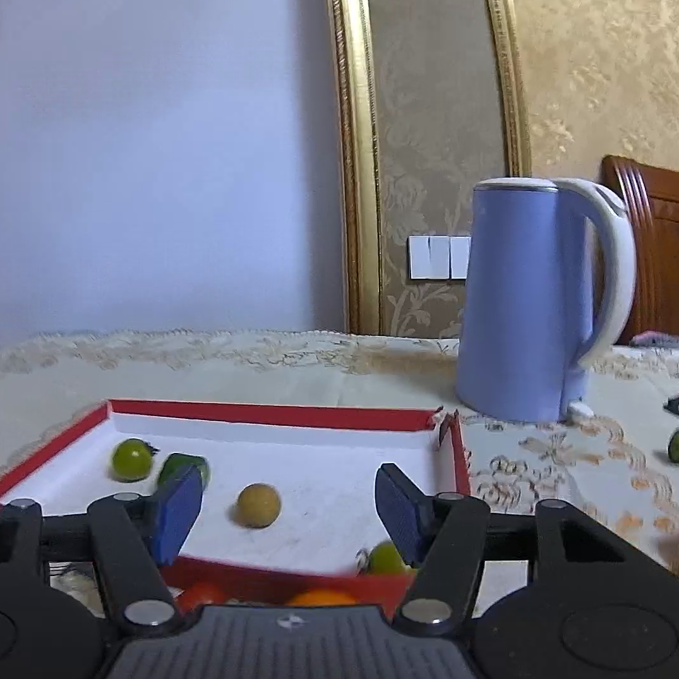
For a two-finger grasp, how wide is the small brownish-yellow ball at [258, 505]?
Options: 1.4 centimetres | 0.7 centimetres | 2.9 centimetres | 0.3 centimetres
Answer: 2.9 centimetres
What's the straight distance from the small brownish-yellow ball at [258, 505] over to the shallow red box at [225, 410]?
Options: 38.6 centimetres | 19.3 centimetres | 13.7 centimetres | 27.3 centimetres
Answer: 13.7 centimetres
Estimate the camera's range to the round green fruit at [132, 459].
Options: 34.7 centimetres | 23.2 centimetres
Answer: 34.7 centimetres
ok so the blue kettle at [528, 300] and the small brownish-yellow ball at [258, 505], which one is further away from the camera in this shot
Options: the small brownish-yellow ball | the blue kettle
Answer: the blue kettle
